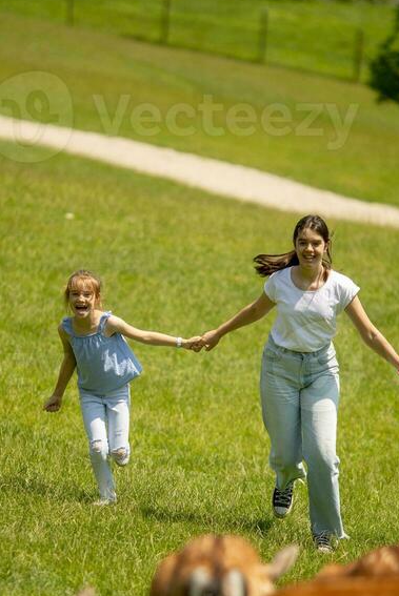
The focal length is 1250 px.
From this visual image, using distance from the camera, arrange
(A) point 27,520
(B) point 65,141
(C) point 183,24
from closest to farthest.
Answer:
(A) point 27,520, (B) point 65,141, (C) point 183,24

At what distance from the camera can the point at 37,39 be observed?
39265 millimetres

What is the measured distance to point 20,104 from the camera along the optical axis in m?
30.6

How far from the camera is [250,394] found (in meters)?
13.1

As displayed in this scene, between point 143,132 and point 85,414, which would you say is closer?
point 85,414

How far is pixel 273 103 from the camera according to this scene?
120 feet

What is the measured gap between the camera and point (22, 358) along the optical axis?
13.0 metres

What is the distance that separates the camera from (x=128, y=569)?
303 inches

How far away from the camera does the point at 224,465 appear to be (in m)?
10.9

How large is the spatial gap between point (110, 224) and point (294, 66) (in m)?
27.3

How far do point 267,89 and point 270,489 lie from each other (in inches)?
1146

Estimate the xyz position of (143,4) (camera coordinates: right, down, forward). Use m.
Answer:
(-2.25, -11.87, 51.56)

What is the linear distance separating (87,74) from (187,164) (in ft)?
28.2

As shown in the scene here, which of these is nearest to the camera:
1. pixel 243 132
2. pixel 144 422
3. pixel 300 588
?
pixel 300 588

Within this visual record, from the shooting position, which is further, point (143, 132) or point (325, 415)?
point (143, 132)

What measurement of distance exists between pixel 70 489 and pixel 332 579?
473cm

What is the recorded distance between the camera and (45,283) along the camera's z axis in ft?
50.4

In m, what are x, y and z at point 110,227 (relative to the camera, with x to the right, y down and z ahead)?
(-1.30, -1.02, 18.30)

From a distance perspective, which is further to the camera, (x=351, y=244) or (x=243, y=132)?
(x=243, y=132)

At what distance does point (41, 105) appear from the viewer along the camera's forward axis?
31.2 m

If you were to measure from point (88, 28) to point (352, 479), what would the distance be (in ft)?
121

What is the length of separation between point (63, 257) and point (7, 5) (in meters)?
34.1

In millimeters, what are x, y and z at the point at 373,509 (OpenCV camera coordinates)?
(1420, 1727, 10091)
